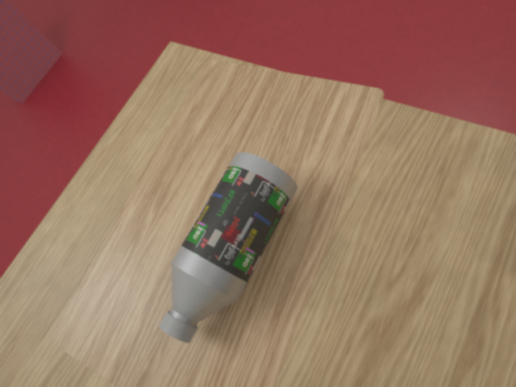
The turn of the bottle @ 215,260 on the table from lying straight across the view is 60°.
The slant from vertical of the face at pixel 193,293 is 53°.
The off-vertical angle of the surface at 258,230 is 31°.
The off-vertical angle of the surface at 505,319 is 90°.
